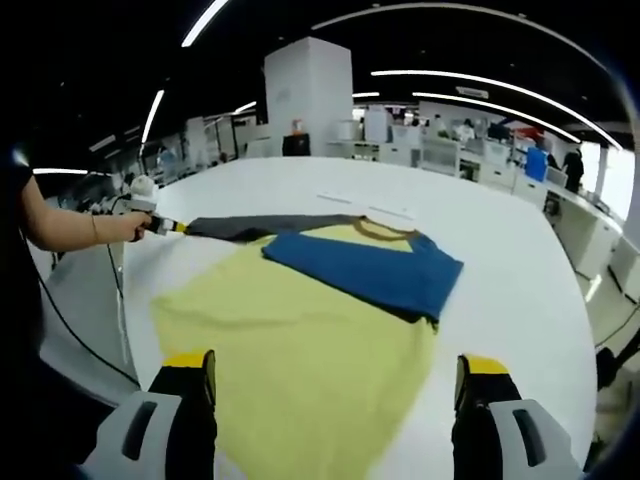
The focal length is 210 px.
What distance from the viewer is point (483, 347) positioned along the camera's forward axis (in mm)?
178

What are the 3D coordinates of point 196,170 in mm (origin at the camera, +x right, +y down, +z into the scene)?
(-3550, -2277, 4430)

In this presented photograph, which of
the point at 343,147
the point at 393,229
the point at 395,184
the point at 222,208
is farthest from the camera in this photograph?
the point at 343,147

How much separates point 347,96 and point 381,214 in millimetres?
3419

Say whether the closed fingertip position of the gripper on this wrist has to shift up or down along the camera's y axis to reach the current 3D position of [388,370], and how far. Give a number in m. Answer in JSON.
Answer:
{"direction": "down", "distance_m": 0.053}

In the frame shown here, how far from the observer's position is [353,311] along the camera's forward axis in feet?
0.797

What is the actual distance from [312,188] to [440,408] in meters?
0.661

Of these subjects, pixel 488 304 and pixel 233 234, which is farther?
pixel 233 234

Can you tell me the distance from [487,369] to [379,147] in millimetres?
2580

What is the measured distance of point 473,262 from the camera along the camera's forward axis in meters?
0.305

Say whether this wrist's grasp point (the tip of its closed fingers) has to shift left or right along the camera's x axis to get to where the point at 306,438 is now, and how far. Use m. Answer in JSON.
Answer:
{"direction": "left", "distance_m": 0.032}

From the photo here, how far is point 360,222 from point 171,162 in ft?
17.837

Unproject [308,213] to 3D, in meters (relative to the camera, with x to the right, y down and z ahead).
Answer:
(-0.054, -0.102, 0.492)

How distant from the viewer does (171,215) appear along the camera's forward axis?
611 mm

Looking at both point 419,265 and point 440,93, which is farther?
point 440,93

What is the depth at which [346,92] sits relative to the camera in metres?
2.705

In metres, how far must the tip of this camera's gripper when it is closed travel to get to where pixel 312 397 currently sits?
0.082

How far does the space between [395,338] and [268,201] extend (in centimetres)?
52.4

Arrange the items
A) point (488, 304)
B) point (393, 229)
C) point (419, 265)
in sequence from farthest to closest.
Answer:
point (393, 229)
point (419, 265)
point (488, 304)

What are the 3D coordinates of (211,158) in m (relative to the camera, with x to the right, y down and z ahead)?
(-3.234, -2.657, 4.617)

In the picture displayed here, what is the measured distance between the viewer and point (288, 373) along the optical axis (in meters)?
0.181

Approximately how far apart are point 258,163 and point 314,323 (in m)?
1.419

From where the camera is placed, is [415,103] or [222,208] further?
[415,103]

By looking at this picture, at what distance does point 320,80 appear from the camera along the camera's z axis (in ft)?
7.376

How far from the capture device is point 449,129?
14.836 ft

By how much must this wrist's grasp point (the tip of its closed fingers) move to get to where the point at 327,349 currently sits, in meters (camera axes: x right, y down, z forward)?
(-0.015, 0.039, 0.075)

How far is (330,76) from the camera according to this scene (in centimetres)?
233.6
